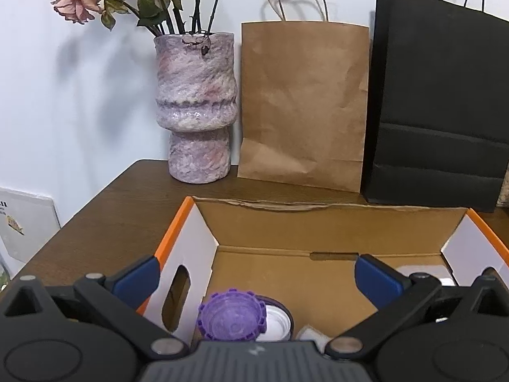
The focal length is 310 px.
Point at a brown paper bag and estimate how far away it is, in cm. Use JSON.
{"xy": [305, 72], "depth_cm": 45.9}
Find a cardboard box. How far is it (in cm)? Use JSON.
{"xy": [293, 253], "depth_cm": 35.1}
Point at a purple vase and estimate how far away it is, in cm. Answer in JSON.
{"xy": [195, 98], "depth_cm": 43.3}
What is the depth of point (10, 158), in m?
0.718
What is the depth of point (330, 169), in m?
0.496
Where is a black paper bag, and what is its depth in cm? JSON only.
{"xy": [446, 64], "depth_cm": 36.9}
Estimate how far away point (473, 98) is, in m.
0.377
